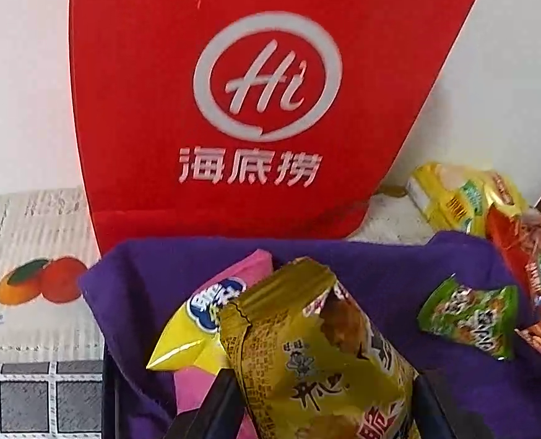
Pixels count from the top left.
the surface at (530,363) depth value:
24.3 cm.
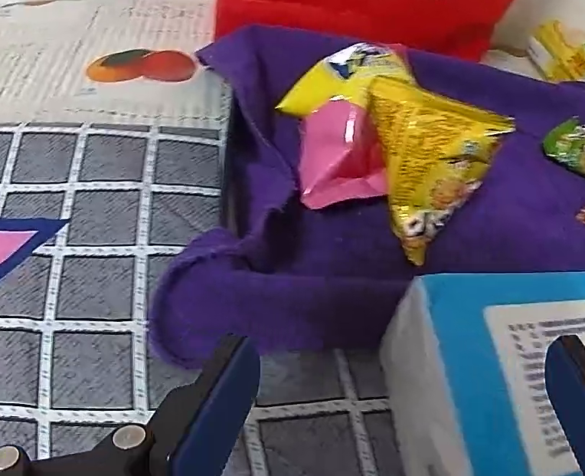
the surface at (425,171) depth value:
20.7 cm.
